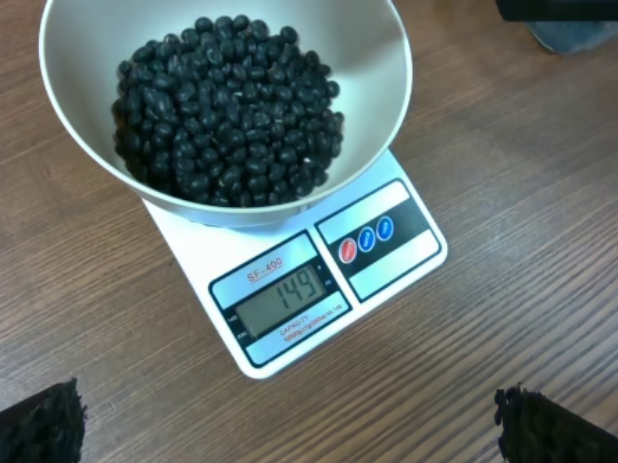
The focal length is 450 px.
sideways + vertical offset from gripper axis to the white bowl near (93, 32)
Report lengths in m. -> In the gripper's own frame, pointing the fingers straight at the white bowl near (93, 32) calls for a shift of 0.106 meters to the left and 0.072 meters up.
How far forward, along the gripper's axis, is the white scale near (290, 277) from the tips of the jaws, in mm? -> I'd say 161 millimeters.
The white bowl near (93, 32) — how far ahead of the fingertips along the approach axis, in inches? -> It's 7.1 inches.
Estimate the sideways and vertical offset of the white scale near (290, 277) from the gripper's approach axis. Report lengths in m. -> It's 0.007 meters to the left and 0.059 meters down.
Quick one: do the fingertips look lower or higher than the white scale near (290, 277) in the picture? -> In the picture, the fingertips appear lower than the white scale near (290, 277).
